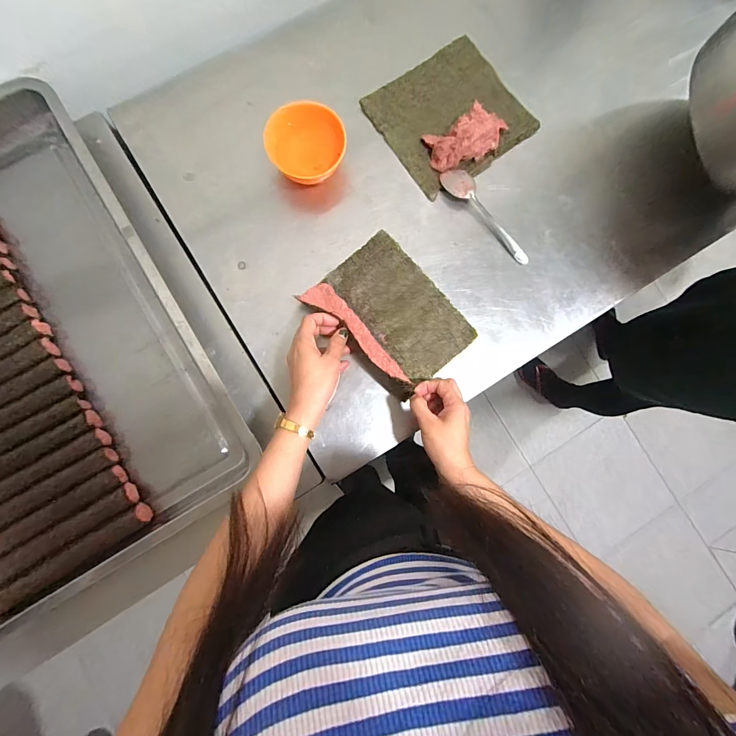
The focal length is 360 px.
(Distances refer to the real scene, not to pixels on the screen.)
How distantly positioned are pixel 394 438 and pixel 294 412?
0.16m

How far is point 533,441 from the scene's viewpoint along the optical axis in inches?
51.22

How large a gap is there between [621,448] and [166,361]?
1471 millimetres

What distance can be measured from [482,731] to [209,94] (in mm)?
697

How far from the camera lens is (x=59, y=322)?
1.636 feet

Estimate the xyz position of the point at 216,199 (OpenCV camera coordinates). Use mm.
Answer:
(-210, -234, 503)

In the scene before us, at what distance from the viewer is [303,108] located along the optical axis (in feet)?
1.51

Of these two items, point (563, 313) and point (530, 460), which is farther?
point (530, 460)

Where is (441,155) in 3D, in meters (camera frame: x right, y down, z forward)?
(0.103, -0.298, 0.509)

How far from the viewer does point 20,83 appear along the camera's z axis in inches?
17.32

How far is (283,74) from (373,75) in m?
0.13

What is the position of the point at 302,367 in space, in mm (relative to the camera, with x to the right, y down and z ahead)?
(-75, -1, 412)

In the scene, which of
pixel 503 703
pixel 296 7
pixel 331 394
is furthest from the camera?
pixel 296 7

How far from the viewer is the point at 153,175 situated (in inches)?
19.31

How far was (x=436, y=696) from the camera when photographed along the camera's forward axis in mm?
153

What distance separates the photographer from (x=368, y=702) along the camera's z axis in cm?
15.3

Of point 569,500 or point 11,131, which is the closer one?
point 11,131

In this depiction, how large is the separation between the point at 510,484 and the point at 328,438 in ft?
3.42

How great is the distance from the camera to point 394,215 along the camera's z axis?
1.701 feet

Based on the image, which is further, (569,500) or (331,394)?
(569,500)

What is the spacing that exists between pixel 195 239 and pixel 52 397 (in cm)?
26.4

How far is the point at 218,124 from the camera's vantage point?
510 millimetres

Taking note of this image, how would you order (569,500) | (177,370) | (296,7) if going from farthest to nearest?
(569,500) > (296,7) > (177,370)
